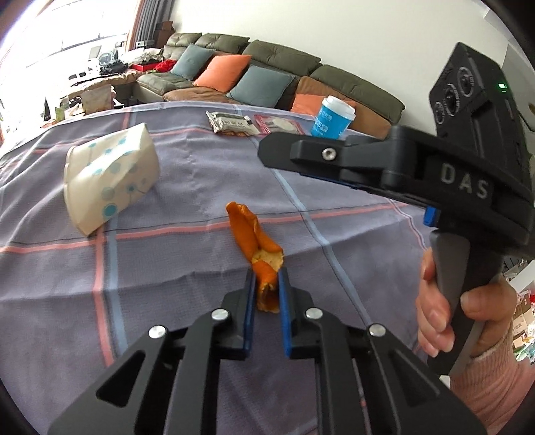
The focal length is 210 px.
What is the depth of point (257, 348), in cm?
9.8
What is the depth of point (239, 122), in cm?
24.1
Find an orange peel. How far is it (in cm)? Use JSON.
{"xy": [256, 234], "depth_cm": 13.6}
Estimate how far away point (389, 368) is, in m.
0.044
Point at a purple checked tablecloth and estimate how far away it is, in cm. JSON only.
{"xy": [167, 274], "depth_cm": 10.8}
